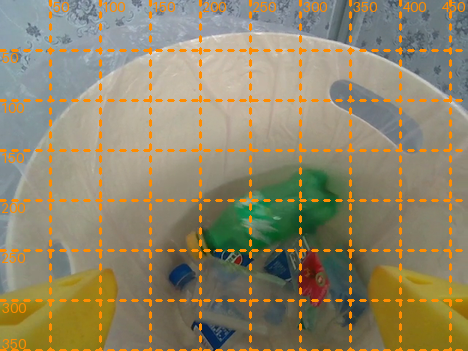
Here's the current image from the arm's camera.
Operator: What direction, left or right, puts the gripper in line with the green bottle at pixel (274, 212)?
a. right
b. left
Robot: a
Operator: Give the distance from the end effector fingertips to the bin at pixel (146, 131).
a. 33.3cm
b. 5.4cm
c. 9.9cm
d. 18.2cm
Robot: d
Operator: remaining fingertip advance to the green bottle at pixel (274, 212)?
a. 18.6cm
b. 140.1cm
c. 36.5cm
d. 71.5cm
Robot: a
